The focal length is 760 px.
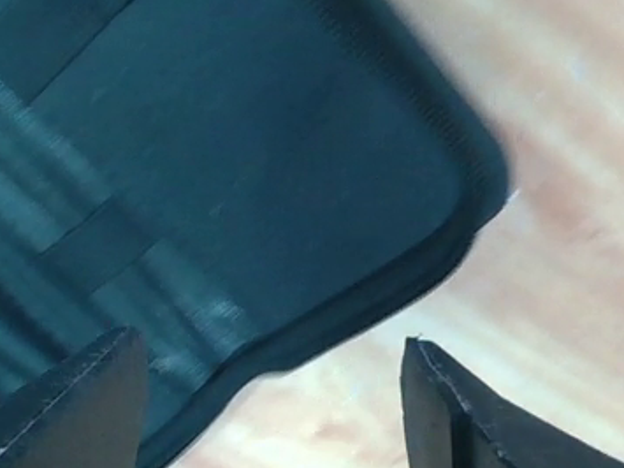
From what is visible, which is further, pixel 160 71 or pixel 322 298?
pixel 322 298

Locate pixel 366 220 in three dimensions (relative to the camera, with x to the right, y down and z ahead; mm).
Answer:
(16, -4, 221)

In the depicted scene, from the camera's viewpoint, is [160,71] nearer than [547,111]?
Yes

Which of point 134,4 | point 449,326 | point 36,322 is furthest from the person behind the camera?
point 449,326

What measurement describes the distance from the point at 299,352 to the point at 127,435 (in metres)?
0.10

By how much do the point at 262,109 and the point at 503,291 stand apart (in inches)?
3.79

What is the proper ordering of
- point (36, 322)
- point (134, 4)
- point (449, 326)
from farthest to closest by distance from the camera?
point (449, 326), point (36, 322), point (134, 4)

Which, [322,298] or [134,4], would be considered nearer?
[134,4]

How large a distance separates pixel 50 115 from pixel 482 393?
14.3 centimetres

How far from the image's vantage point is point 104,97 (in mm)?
201

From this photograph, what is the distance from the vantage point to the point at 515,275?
0.24 m

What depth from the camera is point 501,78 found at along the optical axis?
22.0 centimetres

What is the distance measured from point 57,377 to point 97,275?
105 mm

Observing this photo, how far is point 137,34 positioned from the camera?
198mm

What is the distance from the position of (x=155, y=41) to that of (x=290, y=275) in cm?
7.5

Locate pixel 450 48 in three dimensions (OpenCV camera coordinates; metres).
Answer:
(0.039, -0.052, 0.216)

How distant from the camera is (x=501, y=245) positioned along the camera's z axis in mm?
235

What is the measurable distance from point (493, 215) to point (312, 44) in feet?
0.25

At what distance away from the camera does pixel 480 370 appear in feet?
0.81

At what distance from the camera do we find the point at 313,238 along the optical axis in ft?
0.72

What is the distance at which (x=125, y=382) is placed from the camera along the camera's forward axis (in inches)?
5.23

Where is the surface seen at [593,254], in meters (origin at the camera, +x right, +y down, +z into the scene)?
(0.089, 0.007, 0.239)

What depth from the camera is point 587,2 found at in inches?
8.49
